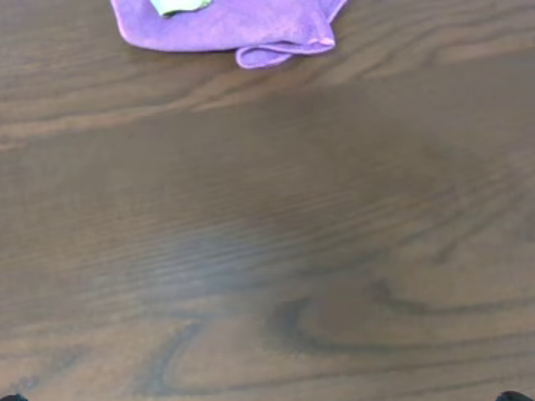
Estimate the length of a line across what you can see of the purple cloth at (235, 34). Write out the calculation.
Real size ≈ 18.2 cm
Edges: (122, 34), (333, 34)
Size in the image = 333 - 122 = 211 px
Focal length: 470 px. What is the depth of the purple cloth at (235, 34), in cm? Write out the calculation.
Depth = focal length · real size / size in the image = 470 · 18.2 / 211 = 40.5 cm
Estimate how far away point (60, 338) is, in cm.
32.2
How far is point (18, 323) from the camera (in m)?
0.325
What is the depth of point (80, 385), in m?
0.310
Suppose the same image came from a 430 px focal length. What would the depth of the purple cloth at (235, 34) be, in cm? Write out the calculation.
Depth = focal length · real size / size in the image = 430 · 18.2 / 211 = 37.1 cm
